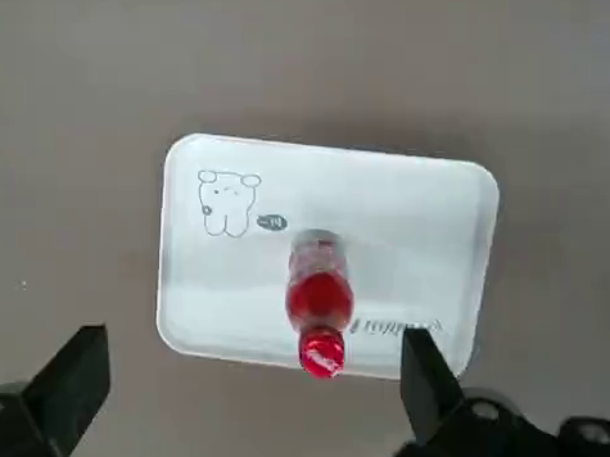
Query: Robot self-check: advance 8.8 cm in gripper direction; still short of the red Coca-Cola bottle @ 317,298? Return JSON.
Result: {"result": true}
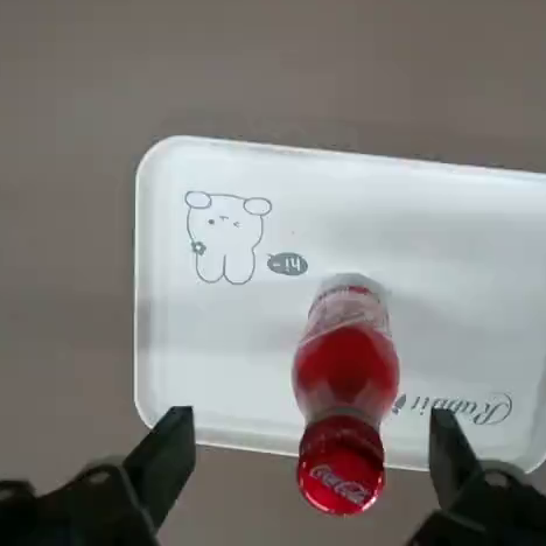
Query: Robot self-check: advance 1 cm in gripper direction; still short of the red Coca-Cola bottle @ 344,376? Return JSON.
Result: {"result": true}
